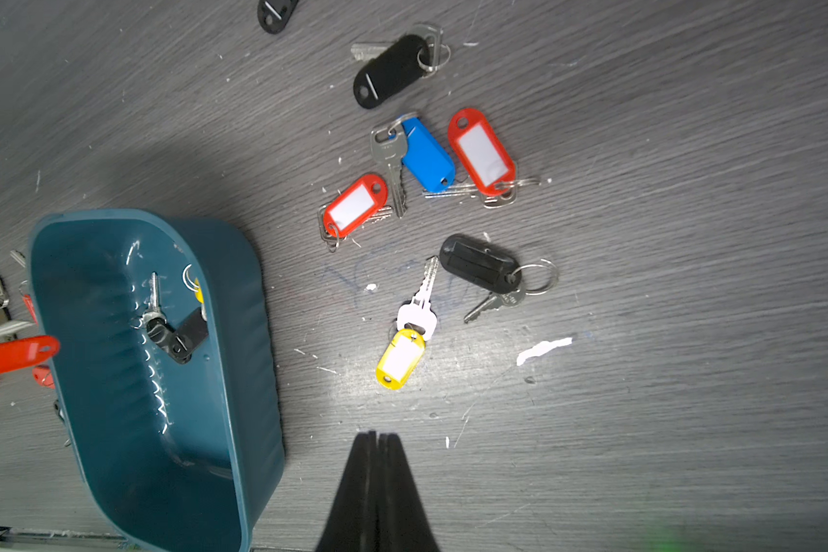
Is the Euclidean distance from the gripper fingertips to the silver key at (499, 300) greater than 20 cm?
no

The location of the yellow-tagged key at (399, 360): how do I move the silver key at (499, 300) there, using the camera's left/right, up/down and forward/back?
6.0 cm to the left, 4.2 cm down, 2.7 cm forward

